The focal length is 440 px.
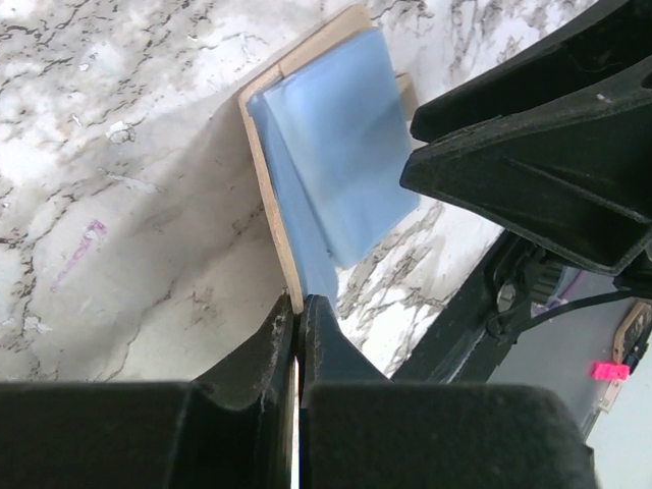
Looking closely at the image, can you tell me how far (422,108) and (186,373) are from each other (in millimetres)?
147

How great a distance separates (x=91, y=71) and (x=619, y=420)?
251.7cm

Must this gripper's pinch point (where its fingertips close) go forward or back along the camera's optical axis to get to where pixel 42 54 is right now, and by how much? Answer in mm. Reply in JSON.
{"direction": "back", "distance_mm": 23}

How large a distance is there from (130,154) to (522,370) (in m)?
0.43

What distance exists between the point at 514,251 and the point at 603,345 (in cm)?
43.4

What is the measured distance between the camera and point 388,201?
22.5 cm

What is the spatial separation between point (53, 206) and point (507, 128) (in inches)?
5.70

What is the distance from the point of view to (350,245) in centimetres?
21.5

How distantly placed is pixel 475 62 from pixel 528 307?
236mm

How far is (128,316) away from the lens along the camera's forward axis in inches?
6.33

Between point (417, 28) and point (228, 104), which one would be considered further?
point (417, 28)

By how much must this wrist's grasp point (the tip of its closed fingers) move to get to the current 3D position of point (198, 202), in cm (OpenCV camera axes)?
(-4.2, -3.7, 2.0)

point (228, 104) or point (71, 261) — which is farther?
point (228, 104)

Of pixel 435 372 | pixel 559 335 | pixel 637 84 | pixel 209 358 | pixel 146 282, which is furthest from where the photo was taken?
pixel 559 335

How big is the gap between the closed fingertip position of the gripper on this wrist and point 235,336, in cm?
6.1

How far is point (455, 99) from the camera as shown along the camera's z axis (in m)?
0.17

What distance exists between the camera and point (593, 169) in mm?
139

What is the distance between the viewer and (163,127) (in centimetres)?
15.4

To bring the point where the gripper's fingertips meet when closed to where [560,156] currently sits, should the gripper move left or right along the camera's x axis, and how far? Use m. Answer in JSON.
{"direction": "right", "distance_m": 0.082}

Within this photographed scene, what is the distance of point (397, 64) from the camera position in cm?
22.8

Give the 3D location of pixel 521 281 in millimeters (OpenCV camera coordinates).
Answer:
(166, 32, 374)

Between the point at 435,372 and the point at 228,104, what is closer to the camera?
the point at 228,104

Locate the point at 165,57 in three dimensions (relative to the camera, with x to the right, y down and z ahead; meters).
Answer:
(-0.054, -0.063, 0.150)

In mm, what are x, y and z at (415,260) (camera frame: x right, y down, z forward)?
(56, 10, 278)

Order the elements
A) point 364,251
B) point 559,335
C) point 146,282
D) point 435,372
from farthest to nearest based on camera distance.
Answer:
point 559,335 → point 435,372 → point 364,251 → point 146,282

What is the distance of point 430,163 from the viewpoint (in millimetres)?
157

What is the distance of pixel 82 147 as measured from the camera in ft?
0.45
